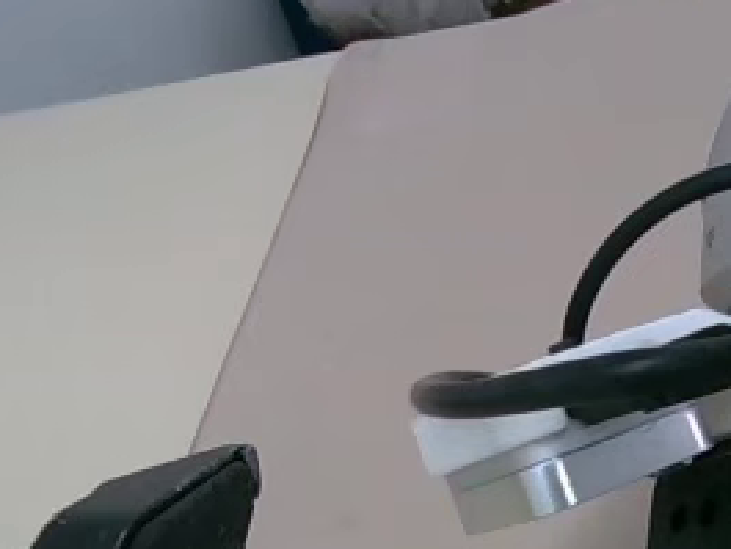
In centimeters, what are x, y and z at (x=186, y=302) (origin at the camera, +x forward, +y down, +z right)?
(51.6, 1.4, -8.0)

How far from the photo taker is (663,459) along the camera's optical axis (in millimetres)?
180

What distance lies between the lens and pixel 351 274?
1.620 ft

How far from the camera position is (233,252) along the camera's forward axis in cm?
54.0

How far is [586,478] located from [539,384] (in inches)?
0.81

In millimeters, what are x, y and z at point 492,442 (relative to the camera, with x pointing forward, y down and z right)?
(184, 29, 22)

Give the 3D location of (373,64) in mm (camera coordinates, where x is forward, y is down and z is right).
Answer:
(670, -122, 7)

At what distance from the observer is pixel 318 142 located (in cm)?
60.7

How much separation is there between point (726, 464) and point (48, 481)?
0.317 metres

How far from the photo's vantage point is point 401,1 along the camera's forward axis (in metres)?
1.197

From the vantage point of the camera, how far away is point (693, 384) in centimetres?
17.3

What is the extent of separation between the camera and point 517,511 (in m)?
0.184

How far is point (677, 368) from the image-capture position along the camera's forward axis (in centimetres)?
17.1

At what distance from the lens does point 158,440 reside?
439 millimetres
